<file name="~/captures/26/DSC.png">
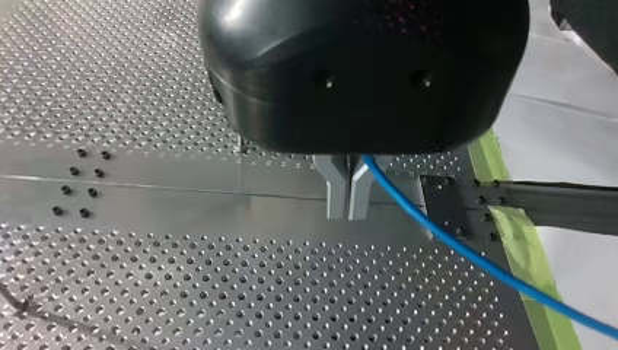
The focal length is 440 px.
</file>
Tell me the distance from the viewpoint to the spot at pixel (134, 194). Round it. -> 21 inches
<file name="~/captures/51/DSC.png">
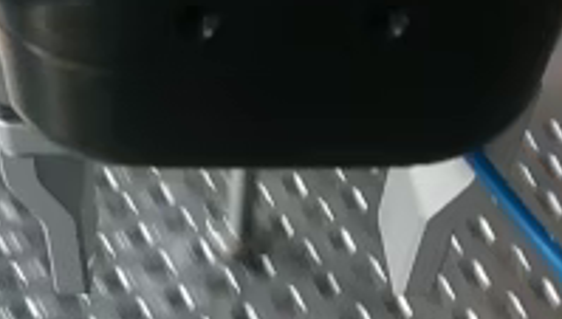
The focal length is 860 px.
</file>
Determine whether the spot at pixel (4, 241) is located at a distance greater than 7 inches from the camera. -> yes
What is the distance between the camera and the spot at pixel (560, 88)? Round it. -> 14 inches
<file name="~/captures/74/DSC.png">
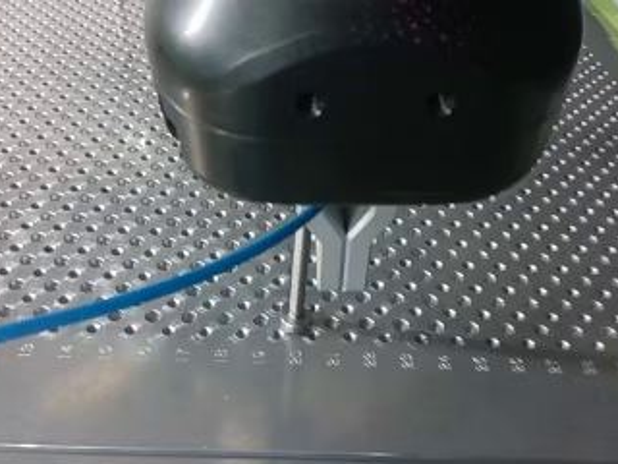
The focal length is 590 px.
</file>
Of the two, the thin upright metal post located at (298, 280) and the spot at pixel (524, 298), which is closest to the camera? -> the thin upright metal post located at (298, 280)
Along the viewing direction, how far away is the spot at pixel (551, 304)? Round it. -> 14 inches
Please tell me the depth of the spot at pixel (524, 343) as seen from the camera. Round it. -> 13 inches
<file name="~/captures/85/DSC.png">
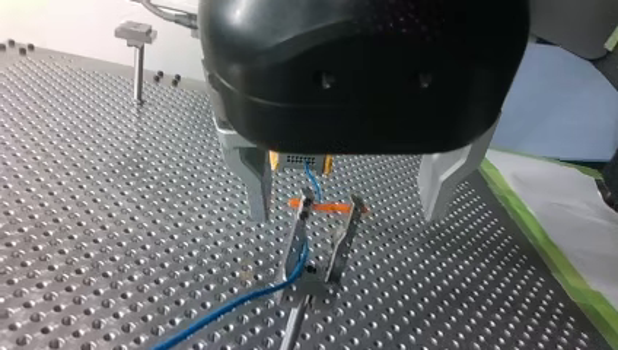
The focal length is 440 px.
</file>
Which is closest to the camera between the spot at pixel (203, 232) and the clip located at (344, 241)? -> the clip located at (344, 241)
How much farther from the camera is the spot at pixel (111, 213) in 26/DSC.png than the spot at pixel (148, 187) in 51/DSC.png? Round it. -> 9 inches
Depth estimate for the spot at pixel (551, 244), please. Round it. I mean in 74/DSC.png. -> 16 inches
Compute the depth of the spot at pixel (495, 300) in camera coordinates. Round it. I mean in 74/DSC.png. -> 14 inches
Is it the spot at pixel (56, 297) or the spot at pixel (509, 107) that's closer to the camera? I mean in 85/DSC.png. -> the spot at pixel (56, 297)
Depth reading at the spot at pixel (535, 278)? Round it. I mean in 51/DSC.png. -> 10 inches
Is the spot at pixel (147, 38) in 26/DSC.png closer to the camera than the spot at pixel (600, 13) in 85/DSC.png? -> yes
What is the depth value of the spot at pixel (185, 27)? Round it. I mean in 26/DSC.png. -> 30 inches
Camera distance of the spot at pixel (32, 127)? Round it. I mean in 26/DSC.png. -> 23 inches
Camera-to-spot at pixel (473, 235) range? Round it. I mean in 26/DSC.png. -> 22 inches
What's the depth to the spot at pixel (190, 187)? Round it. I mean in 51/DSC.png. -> 11 inches
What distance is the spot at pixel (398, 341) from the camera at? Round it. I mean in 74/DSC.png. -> 13 inches
